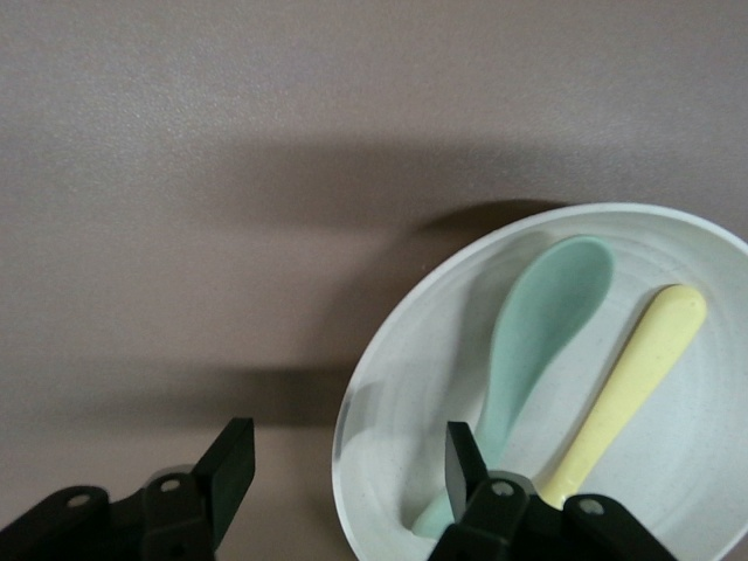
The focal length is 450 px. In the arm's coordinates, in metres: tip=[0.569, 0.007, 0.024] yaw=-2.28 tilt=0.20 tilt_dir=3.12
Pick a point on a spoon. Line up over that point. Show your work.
Spoon: pixel (559, 291)
Spot straight below the gripper: (347, 440)
Error right in the image ~ 0.083 m
Error up in the image ~ 0.055 m
Image right, in the arm's axes = (cos(yaw), sin(yaw)) = (cos(-2.28), sin(-2.28)) = (-0.651, -0.759)
Image up, in the arm's axes = (-sin(yaw), cos(yaw)) = (0.759, -0.651)
Move = error right * image right + error up * image up = 0.083 * (-0.651, -0.759) + 0.055 * (0.759, -0.651) = (-0.012, -0.099) m
New position = tip + move = (0.569, 0.007) + (-0.012, -0.099) = (0.557, -0.092) m
Distance to move = sqrt((-0.012)**2 + (-0.099)**2) = 0.100 m
Lined up already (within 0.02 m)? 0.100 >= 0.02, so no
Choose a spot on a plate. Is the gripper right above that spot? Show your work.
Plate: pixel (676, 464)
Spot straight below the gripper: (347, 440)
Error right in the image ~ 0.161 m
Error up in the image ~ -0.041 m
Image right, in the arm's axes = (cos(yaw), sin(yaw)) = (cos(-2.28), sin(-2.28)) = (-0.651, -0.759)
Image up, in the arm's axes = (-sin(yaw), cos(yaw)) = (0.759, -0.651)
Move = error right * image right + error up * image up = 0.161 * (-0.651, -0.759) + (-0.041) * (0.759, -0.651) = (-0.136, -0.096) m
New position = tip + move = (0.569, 0.007) + (-0.136, -0.096) = (0.433, -0.089) m
Distance to move = sqrt((-0.136)**2 + (-0.096)**2) = 0.166 m
Lined up (within 0.02 m)? 0.166 >= 0.02, so no
